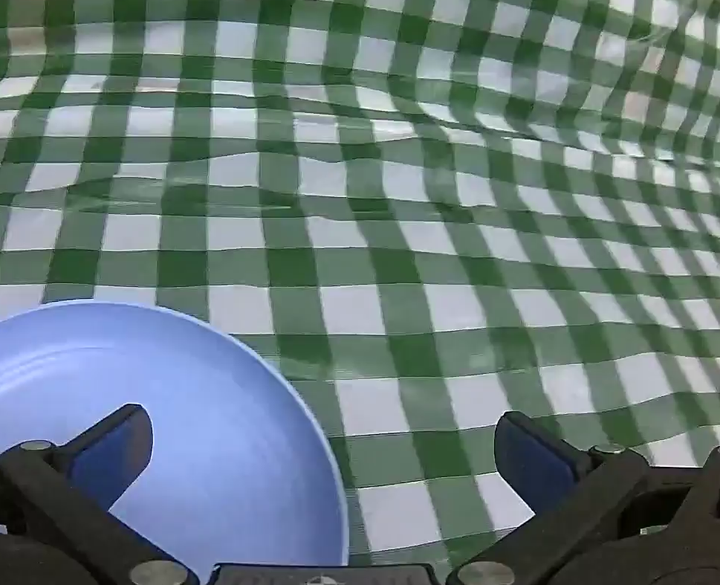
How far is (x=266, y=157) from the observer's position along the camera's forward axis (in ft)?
1.227

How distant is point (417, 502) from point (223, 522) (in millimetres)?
92

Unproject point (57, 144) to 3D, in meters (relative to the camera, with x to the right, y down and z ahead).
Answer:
(-0.209, -0.103, 0.333)

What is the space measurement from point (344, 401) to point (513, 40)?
39.5 cm

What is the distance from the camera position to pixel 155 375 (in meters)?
0.249

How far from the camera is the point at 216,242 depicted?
316 mm

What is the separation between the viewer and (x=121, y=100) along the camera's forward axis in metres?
0.376

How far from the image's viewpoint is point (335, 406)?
0.898 feet

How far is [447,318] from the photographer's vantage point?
1.073 ft

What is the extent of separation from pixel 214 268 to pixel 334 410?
10.4 centimetres

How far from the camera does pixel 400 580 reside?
5.7cm

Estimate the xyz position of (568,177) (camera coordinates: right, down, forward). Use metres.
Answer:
(0.192, -0.104, 0.474)

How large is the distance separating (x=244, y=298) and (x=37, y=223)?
136 mm

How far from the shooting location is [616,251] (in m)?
0.435

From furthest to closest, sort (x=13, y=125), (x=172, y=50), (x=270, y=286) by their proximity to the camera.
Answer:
(x=172, y=50), (x=13, y=125), (x=270, y=286)

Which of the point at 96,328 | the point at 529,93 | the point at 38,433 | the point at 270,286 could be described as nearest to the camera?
the point at 38,433

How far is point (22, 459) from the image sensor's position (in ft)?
0.248

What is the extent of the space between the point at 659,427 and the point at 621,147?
36.9 centimetres

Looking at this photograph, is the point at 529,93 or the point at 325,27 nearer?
the point at 325,27

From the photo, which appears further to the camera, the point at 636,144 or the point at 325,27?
the point at 636,144

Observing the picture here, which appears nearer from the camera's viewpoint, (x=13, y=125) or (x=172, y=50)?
(x=13, y=125)

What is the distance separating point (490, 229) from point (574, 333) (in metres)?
0.099

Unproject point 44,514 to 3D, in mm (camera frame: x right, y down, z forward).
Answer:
(-43, 31, 63)
